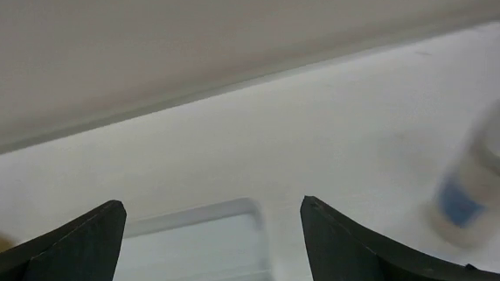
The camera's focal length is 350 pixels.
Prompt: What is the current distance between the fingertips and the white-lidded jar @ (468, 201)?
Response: Roughly 22.8 centimeters.

